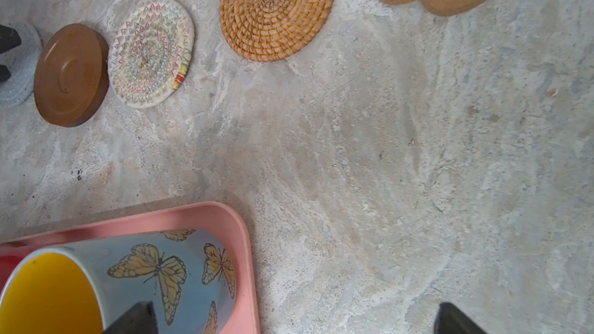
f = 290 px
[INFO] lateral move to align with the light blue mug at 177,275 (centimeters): 6.4 to the left
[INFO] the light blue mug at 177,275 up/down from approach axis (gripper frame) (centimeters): 4.9 down
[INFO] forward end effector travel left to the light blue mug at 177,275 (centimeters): 6.3
